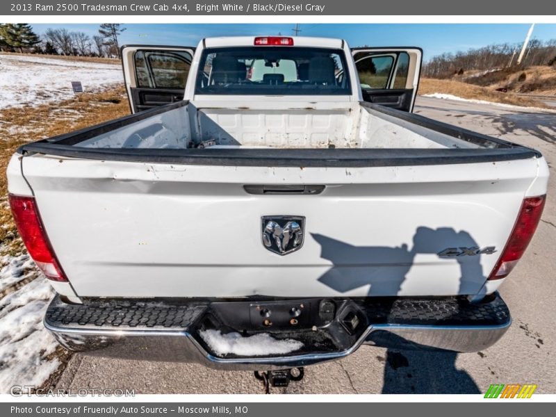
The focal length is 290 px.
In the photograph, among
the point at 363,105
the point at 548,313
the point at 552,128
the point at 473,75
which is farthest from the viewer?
the point at 473,75

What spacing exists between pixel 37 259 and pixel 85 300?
0.32m

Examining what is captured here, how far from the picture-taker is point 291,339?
162 centimetres

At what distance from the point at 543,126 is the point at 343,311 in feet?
47.6

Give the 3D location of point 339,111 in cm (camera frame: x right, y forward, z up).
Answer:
(75, 358, 118)

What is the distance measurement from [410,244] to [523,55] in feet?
273

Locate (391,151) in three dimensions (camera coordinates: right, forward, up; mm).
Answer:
(566, 1466, 286)

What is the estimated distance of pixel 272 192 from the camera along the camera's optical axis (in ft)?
4.34

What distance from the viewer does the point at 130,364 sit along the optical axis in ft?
7.16

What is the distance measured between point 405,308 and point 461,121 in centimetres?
1363

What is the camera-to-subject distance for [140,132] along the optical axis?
7.71ft

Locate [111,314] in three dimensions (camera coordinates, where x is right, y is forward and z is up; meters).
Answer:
(-0.87, 1.53, -0.55)

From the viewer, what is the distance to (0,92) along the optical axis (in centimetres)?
1452

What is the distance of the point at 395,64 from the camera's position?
4496mm

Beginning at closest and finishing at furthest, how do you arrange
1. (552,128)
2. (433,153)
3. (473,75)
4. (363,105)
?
(433,153) → (363,105) → (552,128) → (473,75)

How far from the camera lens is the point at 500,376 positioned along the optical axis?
2117mm

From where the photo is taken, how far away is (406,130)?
8.21 ft

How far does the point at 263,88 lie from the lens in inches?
142

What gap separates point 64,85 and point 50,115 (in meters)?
10.6

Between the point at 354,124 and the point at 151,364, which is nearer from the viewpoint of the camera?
the point at 151,364

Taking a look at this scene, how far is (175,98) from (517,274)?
4.80 m

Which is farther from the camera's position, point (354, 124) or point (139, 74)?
point (139, 74)

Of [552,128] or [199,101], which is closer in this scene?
[199,101]
